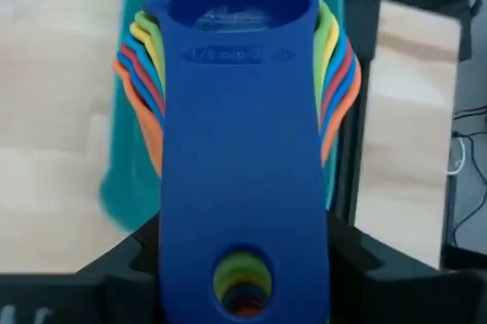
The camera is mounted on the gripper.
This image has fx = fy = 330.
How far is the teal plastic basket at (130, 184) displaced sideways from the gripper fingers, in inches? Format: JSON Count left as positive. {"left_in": 2.5}
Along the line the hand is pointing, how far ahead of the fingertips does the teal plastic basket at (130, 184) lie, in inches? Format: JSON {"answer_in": 5.2}
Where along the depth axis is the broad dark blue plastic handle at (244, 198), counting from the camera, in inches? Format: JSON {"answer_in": 2.5}
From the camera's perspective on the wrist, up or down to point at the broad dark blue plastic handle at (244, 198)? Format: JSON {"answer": "up"}
